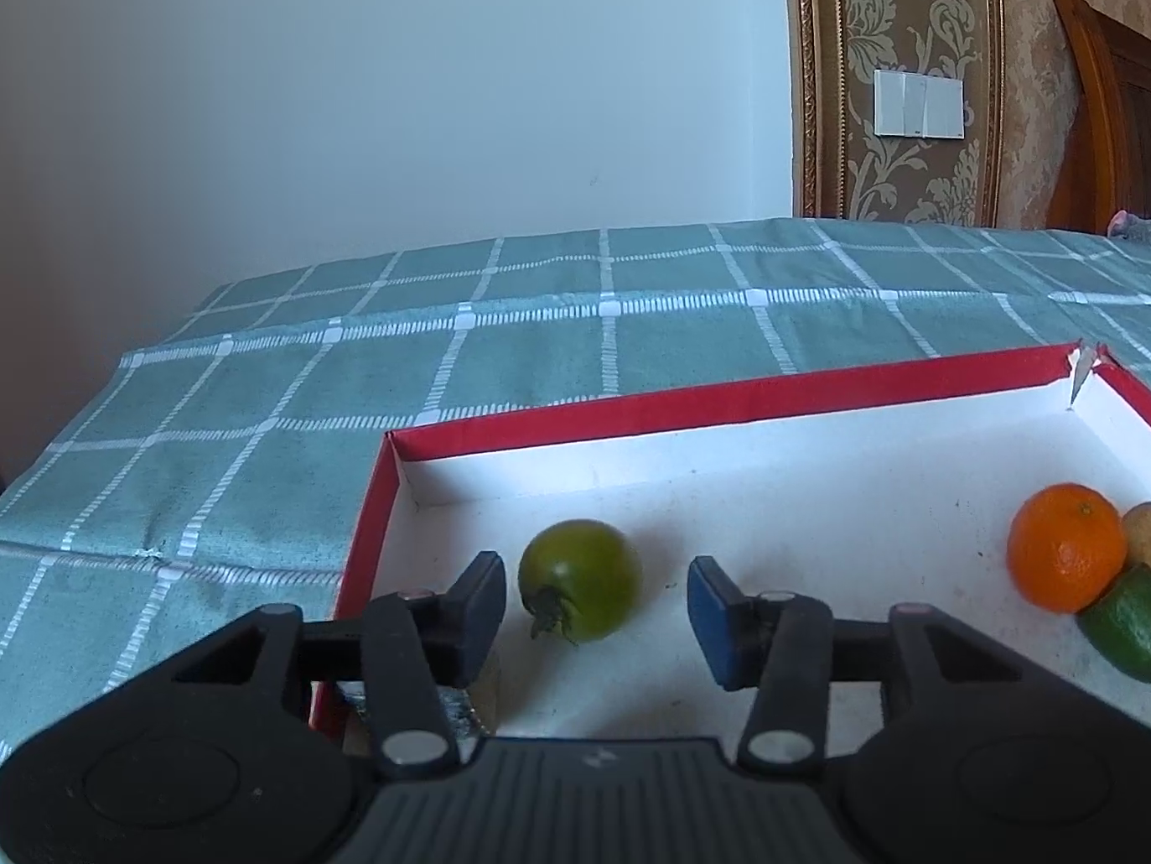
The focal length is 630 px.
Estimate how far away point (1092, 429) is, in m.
0.23
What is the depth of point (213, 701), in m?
0.06
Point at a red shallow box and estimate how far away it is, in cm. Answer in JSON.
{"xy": [870, 488], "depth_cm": 21.8}
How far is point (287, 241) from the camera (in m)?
0.66
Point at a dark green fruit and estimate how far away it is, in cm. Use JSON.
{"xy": [577, 572], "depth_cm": 15.8}
